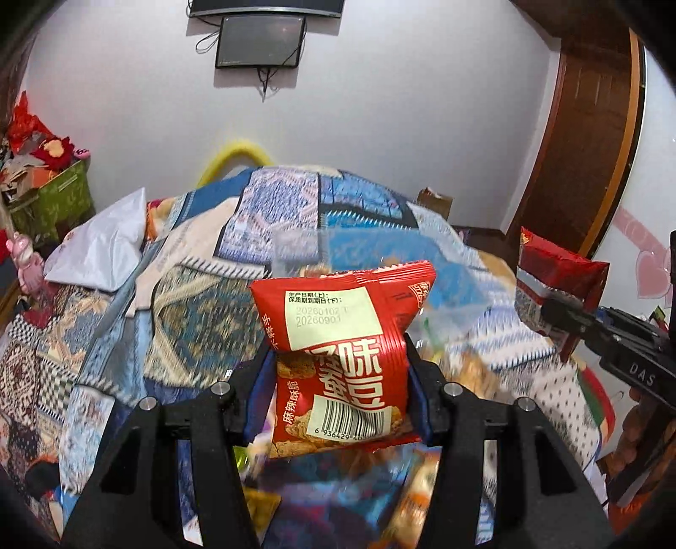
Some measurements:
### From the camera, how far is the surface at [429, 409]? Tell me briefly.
That's 6.7 centimetres.

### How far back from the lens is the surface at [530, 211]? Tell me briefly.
Roughly 163.8 centimetres.

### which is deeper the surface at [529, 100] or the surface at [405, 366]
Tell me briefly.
The surface at [529, 100] is further away.

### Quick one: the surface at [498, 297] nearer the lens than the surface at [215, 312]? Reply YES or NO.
NO

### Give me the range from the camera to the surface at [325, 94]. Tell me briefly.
107.1 centimetres from the camera.

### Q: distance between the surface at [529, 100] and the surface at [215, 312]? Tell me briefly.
About 225.1 centimetres apart.

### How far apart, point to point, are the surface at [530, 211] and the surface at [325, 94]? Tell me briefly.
Around 175.6 centimetres.

